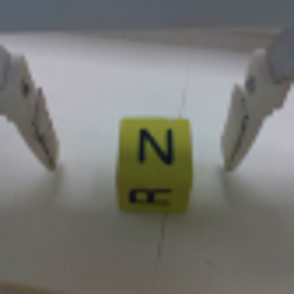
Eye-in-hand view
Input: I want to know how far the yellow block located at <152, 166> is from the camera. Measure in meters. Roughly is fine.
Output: 0.16 meters
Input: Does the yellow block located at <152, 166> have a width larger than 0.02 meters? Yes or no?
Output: yes
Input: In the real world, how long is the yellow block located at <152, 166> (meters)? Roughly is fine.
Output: 0.04 meters
